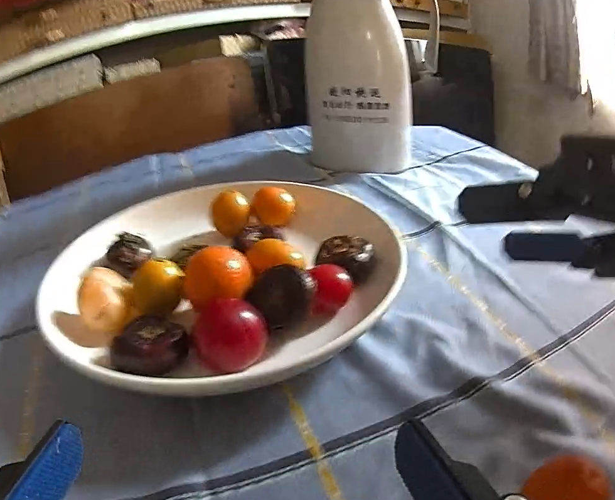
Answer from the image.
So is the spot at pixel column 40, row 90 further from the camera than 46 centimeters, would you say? yes
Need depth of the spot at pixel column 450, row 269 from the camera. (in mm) 295
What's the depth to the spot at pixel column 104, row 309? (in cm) 20.4
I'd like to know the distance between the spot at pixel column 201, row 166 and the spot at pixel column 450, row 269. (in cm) 39.2
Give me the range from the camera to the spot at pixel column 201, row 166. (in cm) 54.7
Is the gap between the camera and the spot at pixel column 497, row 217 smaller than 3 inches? no
